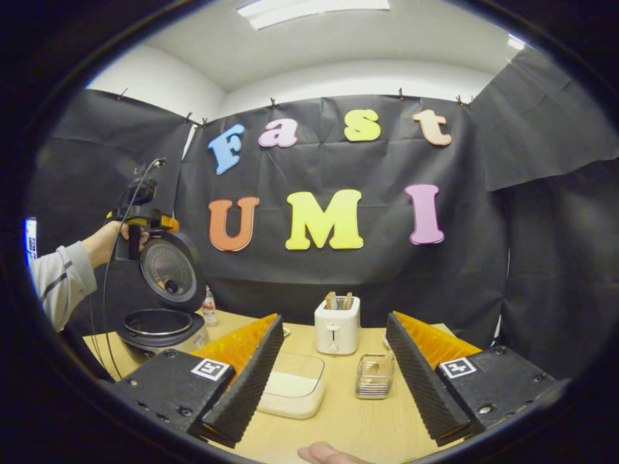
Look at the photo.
The depth of pixel (298, 140) is 1.075 m.
From the look of it, pixel (256, 132) is 1.132 m from the camera.
The camera's distance to pixel (211, 100) comes out to 1.628 m.
The distance between the lens and pixel (496, 279) is 0.667 m.
The photo places pixel (317, 340) at a depth of 0.550 m.
Of pixel (169, 151) and pixel (461, 209), the more distant from the viewpoint is pixel (169, 151).
